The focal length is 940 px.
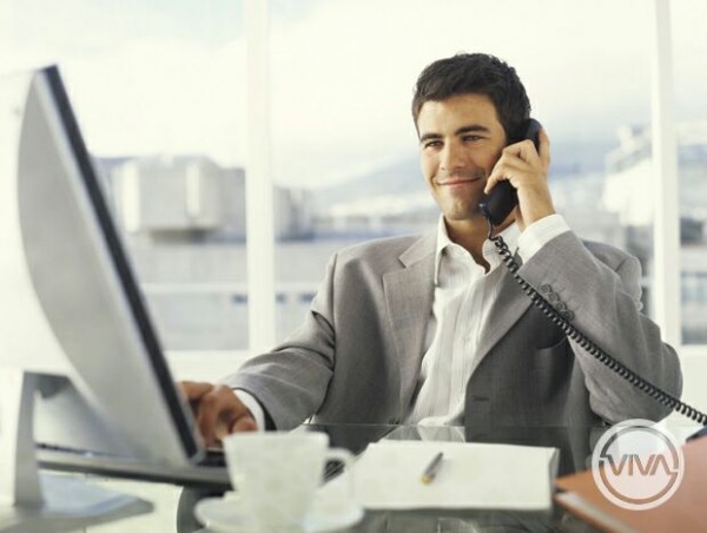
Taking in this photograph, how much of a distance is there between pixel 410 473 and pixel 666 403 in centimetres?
70

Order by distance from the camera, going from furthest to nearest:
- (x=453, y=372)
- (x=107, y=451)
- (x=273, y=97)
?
(x=273, y=97) > (x=453, y=372) > (x=107, y=451)

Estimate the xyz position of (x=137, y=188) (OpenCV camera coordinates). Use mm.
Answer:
(-1186, -430, 5180)

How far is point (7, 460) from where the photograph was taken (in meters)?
0.98

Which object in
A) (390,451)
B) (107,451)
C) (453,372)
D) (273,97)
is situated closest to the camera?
(107,451)

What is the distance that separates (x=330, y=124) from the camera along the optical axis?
4.48 m

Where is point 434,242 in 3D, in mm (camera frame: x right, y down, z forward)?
(162, -48, 1892)

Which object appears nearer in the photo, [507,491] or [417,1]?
[507,491]

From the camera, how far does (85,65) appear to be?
416 cm

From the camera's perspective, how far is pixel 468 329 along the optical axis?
69.6 inches

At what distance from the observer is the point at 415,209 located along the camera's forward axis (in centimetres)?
509

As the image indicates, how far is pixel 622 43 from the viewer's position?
4.18 m

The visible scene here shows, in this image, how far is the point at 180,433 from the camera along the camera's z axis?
865 mm

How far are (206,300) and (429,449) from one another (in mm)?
4779

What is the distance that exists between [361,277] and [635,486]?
95 cm

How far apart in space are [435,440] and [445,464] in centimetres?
31

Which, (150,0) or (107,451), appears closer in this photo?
(107,451)

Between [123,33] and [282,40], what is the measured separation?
28.4 inches

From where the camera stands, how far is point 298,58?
4238mm

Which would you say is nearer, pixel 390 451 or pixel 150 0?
pixel 390 451

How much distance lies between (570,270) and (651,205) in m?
2.61

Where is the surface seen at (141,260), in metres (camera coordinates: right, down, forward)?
(-1.35, -0.04, 6.04)

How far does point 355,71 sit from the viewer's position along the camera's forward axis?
4.34 metres
